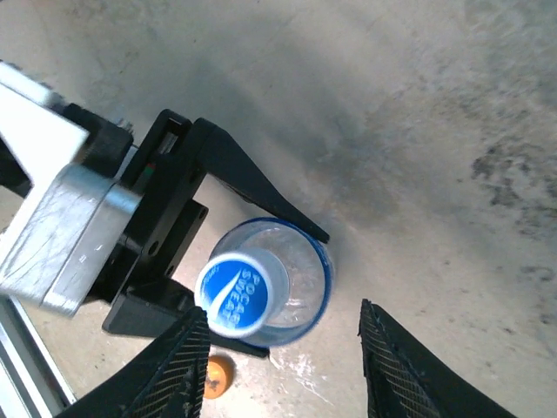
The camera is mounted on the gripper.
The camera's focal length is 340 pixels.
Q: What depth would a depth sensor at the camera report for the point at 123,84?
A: 342 millimeters
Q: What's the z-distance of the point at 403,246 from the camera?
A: 267 millimeters
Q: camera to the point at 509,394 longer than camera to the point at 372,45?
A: No
